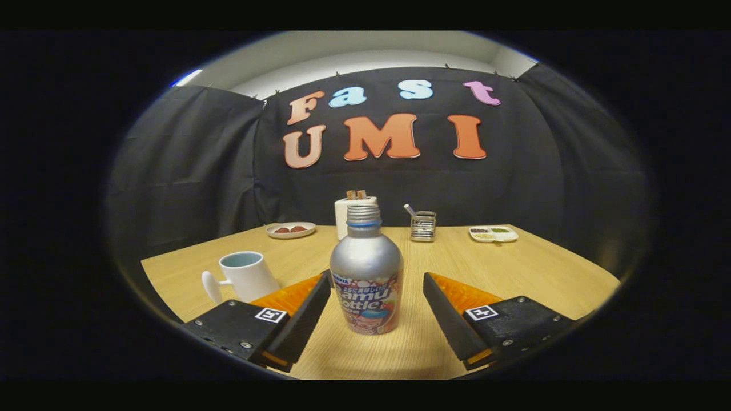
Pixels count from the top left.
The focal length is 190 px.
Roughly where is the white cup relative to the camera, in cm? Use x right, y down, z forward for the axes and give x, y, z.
(-19.4, 11.1, 22.3)
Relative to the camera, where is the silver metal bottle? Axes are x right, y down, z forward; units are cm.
(-0.4, 5.6, 15.7)
